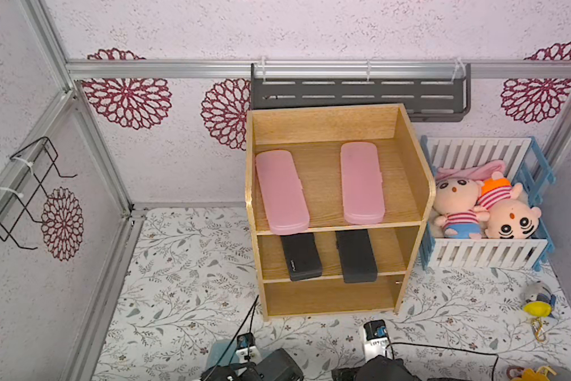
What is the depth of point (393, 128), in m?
0.90
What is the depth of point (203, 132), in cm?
110.2
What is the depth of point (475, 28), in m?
0.91
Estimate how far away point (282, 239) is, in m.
0.91
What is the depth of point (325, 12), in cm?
87.5
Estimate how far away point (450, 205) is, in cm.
105.9
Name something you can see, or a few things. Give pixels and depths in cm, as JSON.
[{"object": "yellow grey keychain toy", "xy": [540, 307], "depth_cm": 97.8}, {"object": "pink striped plush doll", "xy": [457, 193], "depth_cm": 105.0}, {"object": "orange hat plush doll", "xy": [499, 206], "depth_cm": 106.1}, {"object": "blue white toy crib", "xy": [524, 161], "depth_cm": 115.7}, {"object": "wooden three-tier shelf", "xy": [335, 197], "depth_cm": 80.2}]
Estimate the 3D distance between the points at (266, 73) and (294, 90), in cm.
7.7
